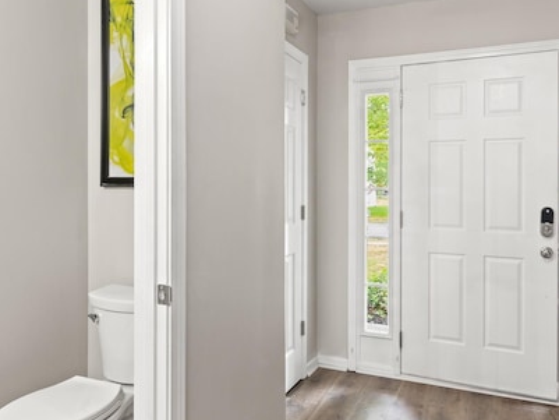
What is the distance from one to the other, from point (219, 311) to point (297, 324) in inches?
58.5

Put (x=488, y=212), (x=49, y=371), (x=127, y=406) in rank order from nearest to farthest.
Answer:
1. (x=127, y=406)
2. (x=49, y=371)
3. (x=488, y=212)

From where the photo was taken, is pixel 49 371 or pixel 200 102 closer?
pixel 200 102

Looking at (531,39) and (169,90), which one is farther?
(531,39)

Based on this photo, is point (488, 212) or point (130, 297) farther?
point (488, 212)

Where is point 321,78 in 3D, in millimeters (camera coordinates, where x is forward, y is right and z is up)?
(3289, 292, 904)

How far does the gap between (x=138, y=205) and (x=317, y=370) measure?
7.36 feet

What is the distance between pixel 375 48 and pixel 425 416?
88.9 inches

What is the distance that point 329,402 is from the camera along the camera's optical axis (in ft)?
9.25

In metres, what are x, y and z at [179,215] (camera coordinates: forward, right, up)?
(1.46, -0.30, -0.02)

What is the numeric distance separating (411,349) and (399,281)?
44cm

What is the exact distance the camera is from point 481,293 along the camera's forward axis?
9.49ft

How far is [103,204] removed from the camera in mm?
2522

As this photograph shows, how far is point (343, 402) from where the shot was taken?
2.81 m

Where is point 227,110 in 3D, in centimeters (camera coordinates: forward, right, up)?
(171, -18, 35)

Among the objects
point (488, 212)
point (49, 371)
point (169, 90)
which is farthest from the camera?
point (488, 212)

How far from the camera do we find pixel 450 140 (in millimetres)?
2935

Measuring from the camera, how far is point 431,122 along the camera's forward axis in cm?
299

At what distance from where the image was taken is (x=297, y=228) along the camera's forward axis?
10.1 ft

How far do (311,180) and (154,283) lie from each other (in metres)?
1.90

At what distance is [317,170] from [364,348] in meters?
1.24

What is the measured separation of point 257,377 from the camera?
1917 mm

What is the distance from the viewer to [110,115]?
248cm
